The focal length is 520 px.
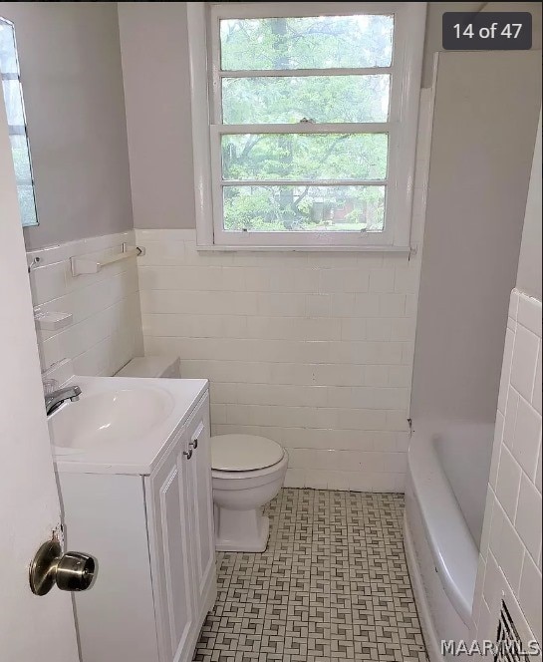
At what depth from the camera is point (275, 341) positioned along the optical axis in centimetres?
268

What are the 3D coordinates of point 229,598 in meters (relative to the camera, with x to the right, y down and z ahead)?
(-0.17, 1.07, 2.10)

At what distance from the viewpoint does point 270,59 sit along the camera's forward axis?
2402mm

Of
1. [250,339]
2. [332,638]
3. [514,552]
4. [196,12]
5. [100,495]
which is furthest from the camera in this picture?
[250,339]

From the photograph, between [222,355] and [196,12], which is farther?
[222,355]

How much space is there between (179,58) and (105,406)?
1.60 metres

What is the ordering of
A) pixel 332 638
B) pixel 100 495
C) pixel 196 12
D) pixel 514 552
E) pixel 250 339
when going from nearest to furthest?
pixel 514 552 → pixel 100 495 → pixel 332 638 → pixel 196 12 → pixel 250 339

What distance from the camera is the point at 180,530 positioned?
5.27 feet

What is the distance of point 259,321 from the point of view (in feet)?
8.73

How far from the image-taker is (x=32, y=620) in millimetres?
789

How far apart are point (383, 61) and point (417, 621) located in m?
2.34

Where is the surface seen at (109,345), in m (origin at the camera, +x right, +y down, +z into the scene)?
(-0.72, 0.06, 2.31)

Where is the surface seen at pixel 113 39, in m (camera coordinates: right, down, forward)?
(-0.69, -1.27, 2.28)

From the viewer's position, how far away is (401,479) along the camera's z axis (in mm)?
2807

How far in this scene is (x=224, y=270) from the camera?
8.58 ft

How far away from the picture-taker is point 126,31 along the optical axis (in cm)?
235

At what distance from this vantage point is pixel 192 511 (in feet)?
5.71

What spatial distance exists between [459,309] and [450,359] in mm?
251

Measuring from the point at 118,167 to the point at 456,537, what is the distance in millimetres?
2058

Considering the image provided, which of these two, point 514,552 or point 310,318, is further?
point 310,318

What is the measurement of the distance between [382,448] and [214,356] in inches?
39.6

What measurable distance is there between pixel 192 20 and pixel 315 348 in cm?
160
